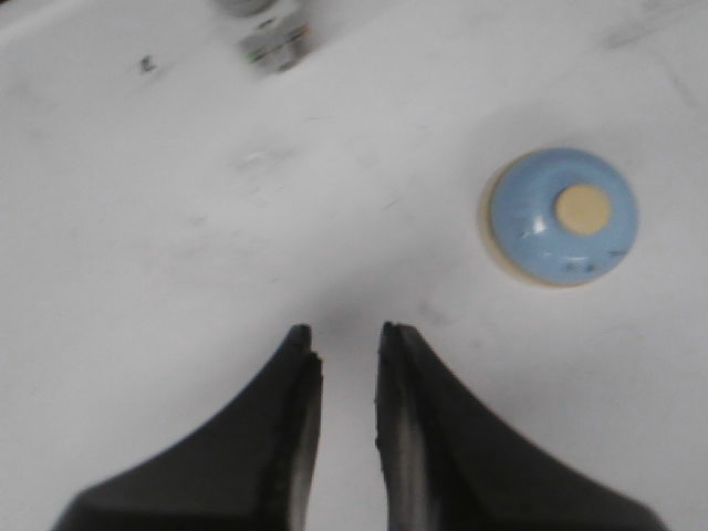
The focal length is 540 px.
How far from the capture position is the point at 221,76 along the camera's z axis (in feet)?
0.83

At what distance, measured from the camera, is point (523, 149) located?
24.9 centimetres

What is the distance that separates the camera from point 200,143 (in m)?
0.25

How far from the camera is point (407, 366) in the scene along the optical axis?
10.3cm

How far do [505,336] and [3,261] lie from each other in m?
0.23

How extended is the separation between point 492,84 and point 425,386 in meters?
0.19

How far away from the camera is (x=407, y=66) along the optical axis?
0.25 m

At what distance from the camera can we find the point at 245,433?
0.251ft

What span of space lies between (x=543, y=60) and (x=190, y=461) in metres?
0.24

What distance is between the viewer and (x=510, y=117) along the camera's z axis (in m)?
0.25

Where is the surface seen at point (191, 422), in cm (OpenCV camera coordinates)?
(-7.2, 8.0, 24.2)

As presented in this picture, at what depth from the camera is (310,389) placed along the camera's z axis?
0.10 metres

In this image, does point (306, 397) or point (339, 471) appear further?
point (339, 471)

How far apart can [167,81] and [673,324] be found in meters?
0.25

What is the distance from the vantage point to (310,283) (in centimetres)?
24.6

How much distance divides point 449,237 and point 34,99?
20.3 centimetres

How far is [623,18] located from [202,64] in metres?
0.20

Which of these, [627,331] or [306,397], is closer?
[306,397]

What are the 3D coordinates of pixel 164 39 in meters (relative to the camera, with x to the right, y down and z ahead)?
(-0.089, -0.095, 0.256)

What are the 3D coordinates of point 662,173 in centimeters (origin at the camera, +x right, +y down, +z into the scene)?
(13.9, -3.1, 24.7)

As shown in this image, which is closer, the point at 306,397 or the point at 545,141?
the point at 306,397
